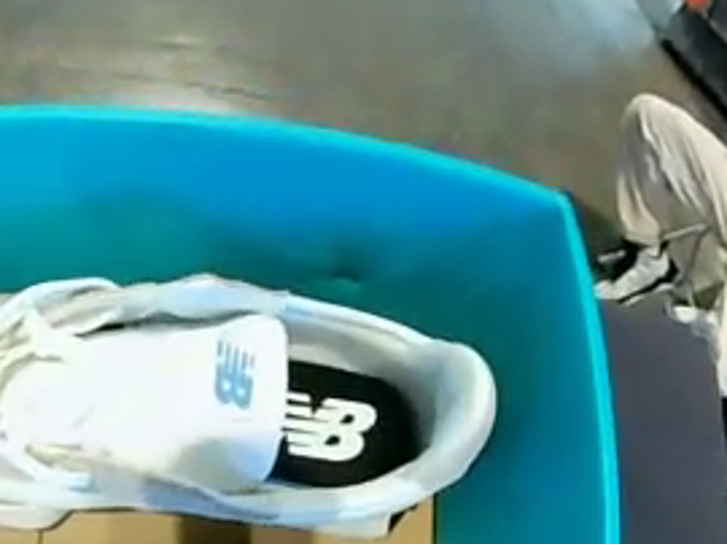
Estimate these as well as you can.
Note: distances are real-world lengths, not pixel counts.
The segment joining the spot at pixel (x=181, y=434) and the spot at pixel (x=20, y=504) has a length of 84 millimeters.
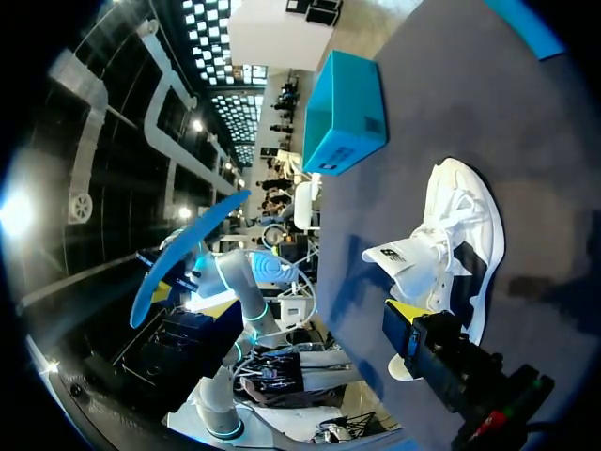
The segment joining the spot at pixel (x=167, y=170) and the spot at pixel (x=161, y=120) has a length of 1717 millimeters.
